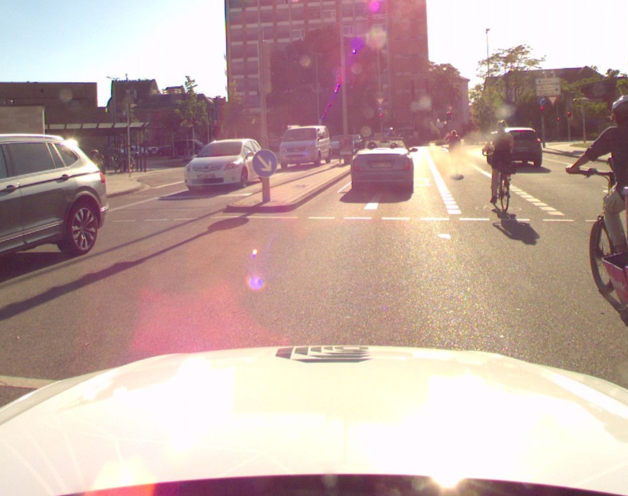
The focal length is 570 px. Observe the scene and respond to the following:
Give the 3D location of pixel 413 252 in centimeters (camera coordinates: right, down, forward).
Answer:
(126, 3, 747)

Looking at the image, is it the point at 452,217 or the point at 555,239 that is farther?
the point at 452,217

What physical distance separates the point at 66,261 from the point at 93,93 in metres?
51.3

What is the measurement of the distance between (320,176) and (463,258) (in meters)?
11.8

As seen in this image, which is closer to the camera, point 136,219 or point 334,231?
point 334,231

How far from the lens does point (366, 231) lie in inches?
357

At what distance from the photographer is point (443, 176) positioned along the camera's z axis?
19.3 meters

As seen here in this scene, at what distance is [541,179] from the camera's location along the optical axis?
1714cm

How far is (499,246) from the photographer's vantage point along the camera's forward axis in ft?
25.4

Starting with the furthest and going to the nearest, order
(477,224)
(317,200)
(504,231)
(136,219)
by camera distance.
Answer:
(317,200) → (136,219) → (477,224) → (504,231)

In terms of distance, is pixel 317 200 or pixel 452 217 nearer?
pixel 452 217

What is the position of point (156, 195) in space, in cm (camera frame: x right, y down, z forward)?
(-458, -151, 1640)

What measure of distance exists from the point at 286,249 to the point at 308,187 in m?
7.30

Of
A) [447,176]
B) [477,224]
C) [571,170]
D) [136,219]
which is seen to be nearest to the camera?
[571,170]

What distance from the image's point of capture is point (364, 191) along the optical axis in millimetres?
14978

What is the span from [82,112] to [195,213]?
38.3 metres

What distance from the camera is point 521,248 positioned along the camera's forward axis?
295 inches

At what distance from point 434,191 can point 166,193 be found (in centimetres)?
792

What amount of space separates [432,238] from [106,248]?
183 inches

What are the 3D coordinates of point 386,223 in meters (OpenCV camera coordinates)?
(1.22, -0.44, 9.74)

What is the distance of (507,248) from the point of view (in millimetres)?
7515

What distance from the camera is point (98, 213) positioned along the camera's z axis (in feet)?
27.0

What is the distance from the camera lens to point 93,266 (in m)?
7.00
